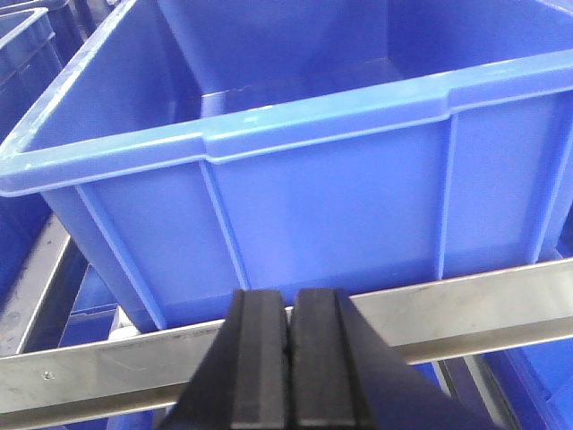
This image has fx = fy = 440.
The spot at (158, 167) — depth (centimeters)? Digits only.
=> 23.0
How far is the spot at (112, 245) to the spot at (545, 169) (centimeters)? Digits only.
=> 26.6
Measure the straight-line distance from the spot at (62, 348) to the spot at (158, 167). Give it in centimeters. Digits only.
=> 18.1
